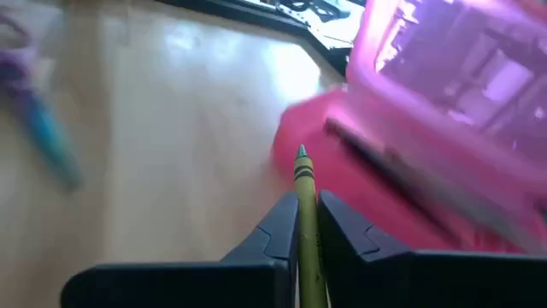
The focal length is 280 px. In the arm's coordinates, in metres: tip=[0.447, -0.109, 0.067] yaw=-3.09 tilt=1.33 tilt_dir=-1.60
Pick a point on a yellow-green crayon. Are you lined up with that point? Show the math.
Yellow-green crayon: at (305, 213)
Spot straight below the gripper: (305, 202)
Offset right in the picture ≈ -0.005 m
Offset up in the picture ≈ -0.013 m
Picture right, in the arm's axes = (cos(yaw), sin(yaw)) = (cos(-3.09), sin(-3.09)) = (-0.999, -0.052)
Picture up, in the arm's axes = (-sin(yaw), cos(yaw)) = (0.052, -0.999)
Move = offset right × picture right + offset up × picture up = -0.005 × (-0.999, -0.052) + (-0.013) × (0.052, -0.999) = (0.004, 0.013) m
New position = tip + move = (0.447, -0.109) + (0.004, 0.013) = (0.451, -0.096) m
Distance to move = √(0.004² + 0.013²) = 0.014 m
Lined up (within 0.02 m)? 0.014 < 0.02, so yes
